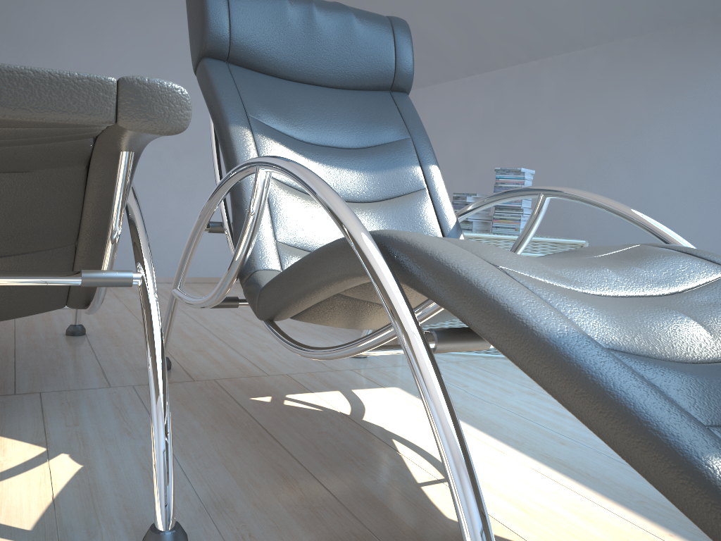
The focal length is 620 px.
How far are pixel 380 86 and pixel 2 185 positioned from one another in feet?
4.22

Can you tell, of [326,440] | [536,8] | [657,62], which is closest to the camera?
[326,440]

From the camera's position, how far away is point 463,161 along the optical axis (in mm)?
4205

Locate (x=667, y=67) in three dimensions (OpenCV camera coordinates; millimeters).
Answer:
(1425, -942, 2895)

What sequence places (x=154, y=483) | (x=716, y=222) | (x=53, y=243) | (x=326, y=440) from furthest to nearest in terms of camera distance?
(x=716, y=222) > (x=326, y=440) > (x=53, y=243) > (x=154, y=483)

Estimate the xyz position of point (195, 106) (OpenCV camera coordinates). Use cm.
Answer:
(-109, -109, 413)

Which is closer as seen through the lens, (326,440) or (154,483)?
(154,483)

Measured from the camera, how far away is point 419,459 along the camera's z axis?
1.48 metres

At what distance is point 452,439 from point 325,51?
5.13 feet

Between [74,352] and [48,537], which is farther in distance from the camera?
[74,352]

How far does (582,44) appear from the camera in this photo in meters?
3.29

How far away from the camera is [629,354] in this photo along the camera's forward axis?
0.69 metres

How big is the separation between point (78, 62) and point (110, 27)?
0.97 feet

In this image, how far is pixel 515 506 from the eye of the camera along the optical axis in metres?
1.27

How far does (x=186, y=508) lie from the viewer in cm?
117

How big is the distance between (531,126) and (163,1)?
243cm

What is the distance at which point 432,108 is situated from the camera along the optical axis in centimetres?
452

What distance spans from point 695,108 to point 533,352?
261 cm

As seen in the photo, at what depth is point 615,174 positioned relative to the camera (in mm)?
3140

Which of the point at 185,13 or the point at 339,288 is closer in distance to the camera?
the point at 339,288

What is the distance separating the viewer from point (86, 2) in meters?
3.76

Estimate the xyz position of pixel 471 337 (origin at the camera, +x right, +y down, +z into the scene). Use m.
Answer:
(0.14, 0.08, 0.80)

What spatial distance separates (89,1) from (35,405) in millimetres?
2984
